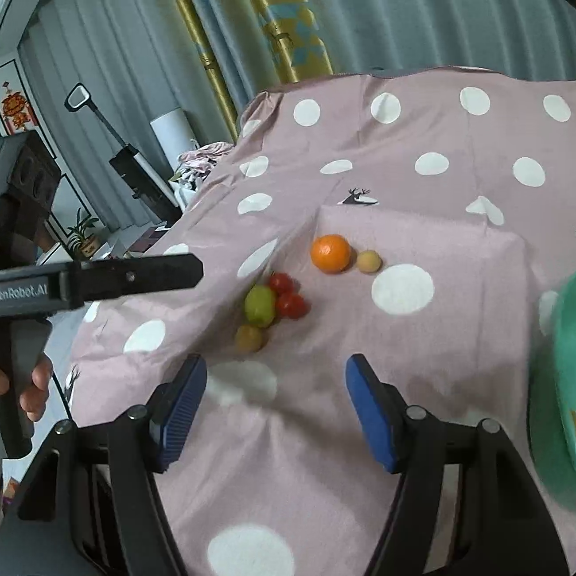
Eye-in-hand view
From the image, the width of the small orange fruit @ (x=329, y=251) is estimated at 4.6 cm.
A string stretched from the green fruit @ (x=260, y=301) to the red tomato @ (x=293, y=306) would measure 3.4 cm.
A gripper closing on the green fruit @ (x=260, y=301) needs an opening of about 3.2 cm.
